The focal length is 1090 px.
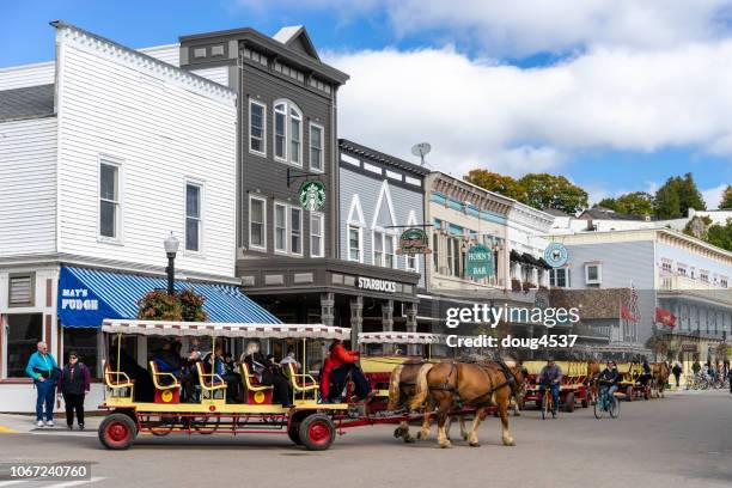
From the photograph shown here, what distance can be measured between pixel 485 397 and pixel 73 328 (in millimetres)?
12077

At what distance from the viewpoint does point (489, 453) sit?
18531 millimetres

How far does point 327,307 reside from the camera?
3384 centimetres

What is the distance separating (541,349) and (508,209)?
13156 millimetres

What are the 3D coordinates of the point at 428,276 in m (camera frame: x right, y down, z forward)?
(2.73, 1.43, 47.34)

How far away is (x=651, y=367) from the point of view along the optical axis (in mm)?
47375

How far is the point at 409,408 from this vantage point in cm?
1998

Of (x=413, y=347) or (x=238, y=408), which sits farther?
(x=413, y=347)

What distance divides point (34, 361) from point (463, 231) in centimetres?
3038

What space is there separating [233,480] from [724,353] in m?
67.5

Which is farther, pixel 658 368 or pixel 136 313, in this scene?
pixel 658 368

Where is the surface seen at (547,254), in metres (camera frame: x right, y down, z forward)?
(9.55, 0.54, 57.28)

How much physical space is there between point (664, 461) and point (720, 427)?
1017 centimetres

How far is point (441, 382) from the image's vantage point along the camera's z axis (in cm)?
1995

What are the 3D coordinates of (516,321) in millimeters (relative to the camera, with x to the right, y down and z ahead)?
(6964, 3579, 50438)

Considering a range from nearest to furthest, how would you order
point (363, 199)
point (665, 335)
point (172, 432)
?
point (172, 432), point (363, 199), point (665, 335)

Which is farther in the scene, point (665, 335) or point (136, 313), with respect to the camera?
point (665, 335)

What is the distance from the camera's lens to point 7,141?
28469 mm

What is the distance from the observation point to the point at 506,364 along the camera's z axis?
2155cm

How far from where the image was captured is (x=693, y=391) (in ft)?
195

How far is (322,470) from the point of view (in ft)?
50.9

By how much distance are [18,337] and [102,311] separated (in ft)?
7.91

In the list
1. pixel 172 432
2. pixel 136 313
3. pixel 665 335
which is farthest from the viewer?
pixel 665 335
